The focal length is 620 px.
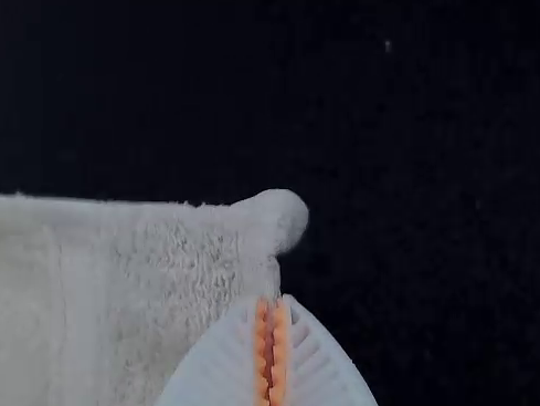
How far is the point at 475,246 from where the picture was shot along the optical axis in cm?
24.9

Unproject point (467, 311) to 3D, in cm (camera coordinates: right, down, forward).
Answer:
(8.2, 4.5, 23.9)

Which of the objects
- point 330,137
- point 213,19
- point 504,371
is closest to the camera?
point 504,371

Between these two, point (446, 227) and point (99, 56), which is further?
point (99, 56)

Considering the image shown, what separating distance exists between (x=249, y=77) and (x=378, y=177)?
9.8 centimetres

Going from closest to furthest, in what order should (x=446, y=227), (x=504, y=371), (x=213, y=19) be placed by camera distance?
(x=504, y=371) < (x=446, y=227) < (x=213, y=19)

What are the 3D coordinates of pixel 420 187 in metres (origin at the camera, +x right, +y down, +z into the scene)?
(0.068, -0.007, 0.269)

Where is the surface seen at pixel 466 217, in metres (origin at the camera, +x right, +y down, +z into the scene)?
(0.086, 0.006, 0.256)

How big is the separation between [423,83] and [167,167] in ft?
0.467

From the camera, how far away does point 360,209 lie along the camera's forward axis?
0.276m

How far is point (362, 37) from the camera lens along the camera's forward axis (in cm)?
31.4

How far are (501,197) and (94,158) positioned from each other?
23.0 centimetres

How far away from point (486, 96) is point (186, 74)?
173 mm

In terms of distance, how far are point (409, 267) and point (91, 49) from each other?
0.264 m

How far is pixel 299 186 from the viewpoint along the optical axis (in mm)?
294

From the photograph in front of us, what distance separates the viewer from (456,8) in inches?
11.78

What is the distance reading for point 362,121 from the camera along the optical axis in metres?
0.294

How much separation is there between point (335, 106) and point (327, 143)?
2.1 centimetres

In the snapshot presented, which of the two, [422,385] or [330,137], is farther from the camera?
[330,137]

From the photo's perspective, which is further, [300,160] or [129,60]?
[129,60]

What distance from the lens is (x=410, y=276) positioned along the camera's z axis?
10.06 inches

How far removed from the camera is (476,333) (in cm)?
23.4

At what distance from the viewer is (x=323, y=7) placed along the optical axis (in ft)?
1.089
